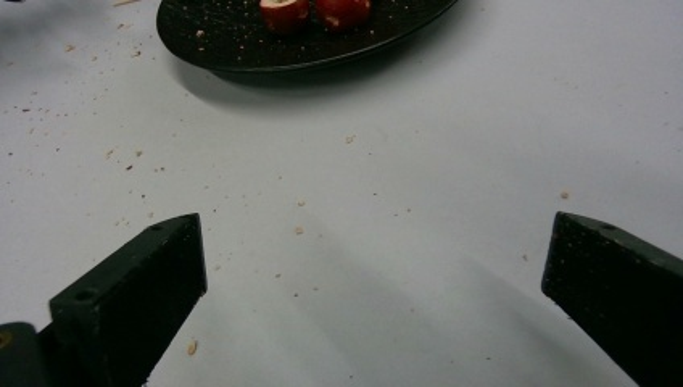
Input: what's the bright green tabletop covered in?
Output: the tabletop is actually a pale grey-white, and it's scattered with small brownish crumbs or flakes.
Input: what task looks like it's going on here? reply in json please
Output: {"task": "possibly handling items on or around a dish on a table", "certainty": "low"}
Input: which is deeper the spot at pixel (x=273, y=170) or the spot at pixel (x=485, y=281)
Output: The spot at pixel (x=273, y=170)
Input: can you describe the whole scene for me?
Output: a pale tabletop is scattered with small brownish crumbs or flakes. at the top there's part of a black dish with a couple of shiny red, rounded things on it. two dark gripper fingers come in from the lower left and right, with nothing held between them.
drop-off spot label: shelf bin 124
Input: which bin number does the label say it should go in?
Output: the label says it should go in shelf bin 124.
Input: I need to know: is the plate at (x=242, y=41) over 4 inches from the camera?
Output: Yes
